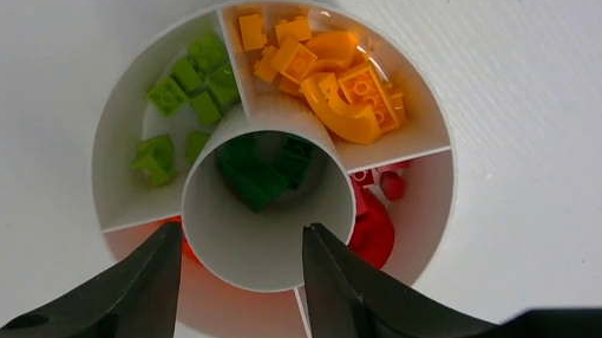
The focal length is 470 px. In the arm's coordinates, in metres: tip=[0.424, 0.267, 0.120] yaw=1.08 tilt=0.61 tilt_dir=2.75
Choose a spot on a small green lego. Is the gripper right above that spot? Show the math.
Small green lego: at (167, 95)
Going straight down, the gripper lands at: (254, 160)
Offset right in the picture ≈ -0.046 m
Offset up in the picture ≈ 0.032 m
Picture right, in the arm's axes = (cos(yaw), sin(yaw)) = (cos(1.08), sin(1.08)) = (0.471, 0.882)
Picture up, in the arm's axes = (-sin(yaw), cos(yaw)) = (-0.882, 0.471)
Move = offset right · picture right + offset up · picture up = -0.046 · (0.471, 0.882) + 0.032 · (-0.882, 0.471) = (-0.050, -0.025) m
Target = tip + move = (0.424, 0.267) + (-0.050, -0.025) = (0.374, 0.242) m
Length of the move = √((-0.050)² + (-0.025)²) = 0.056 m
Lined up (within 0.02 m)? 0.056 ≥ 0.02, so no
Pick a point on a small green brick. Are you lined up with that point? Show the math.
Small green brick: at (183, 71)
Going straight down, the gripper lands at: (254, 160)
Offset right in the picture ≈ -0.037 m
Offset up in the picture ≈ 0.045 m
Picture right, in the arm's axes = (cos(yaw), sin(yaw)) = (cos(1.08), sin(1.08)) = (0.471, 0.882)
Picture up, in the arm's axes = (-sin(yaw), cos(yaw)) = (-0.882, 0.471)
Move = offset right · picture right + offset up · picture up = -0.037 · (0.471, 0.882) + 0.045 · (-0.882, 0.471) = (-0.057, -0.011) m
Target = tip + move = (0.424, 0.267) + (-0.057, -0.011) = (0.367, 0.256) m
Length of the move = √((-0.057)² + (-0.011)²) = 0.058 m
Lined up (within 0.02 m)? 0.058 ≥ 0.02, so no
